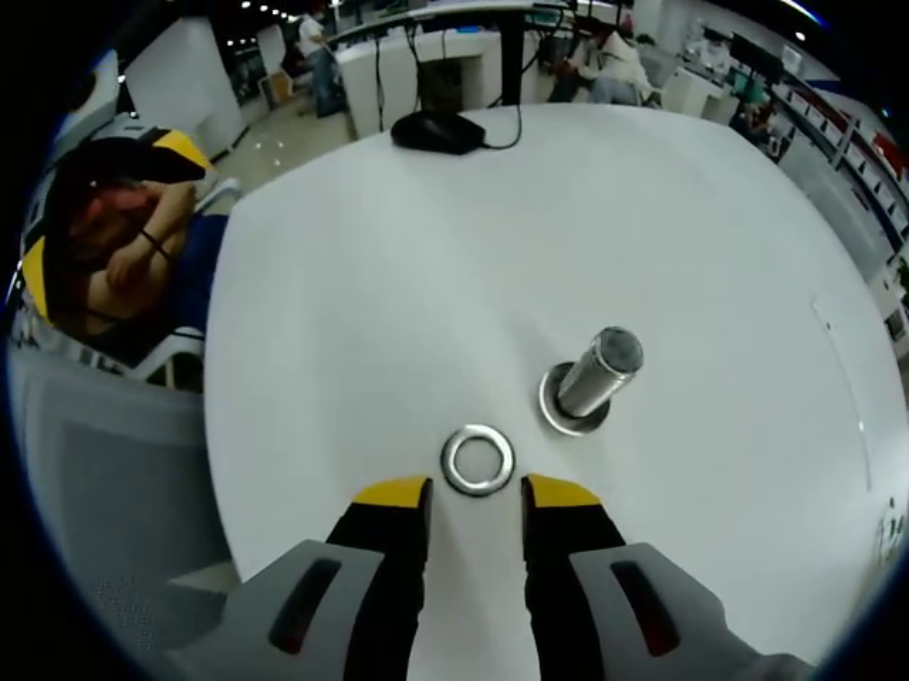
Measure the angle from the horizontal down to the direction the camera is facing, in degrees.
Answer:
62 deg
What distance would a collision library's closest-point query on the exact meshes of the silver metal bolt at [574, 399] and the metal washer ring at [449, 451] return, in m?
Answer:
0.02 m
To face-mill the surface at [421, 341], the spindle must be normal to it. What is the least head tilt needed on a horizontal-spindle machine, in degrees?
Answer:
90 deg
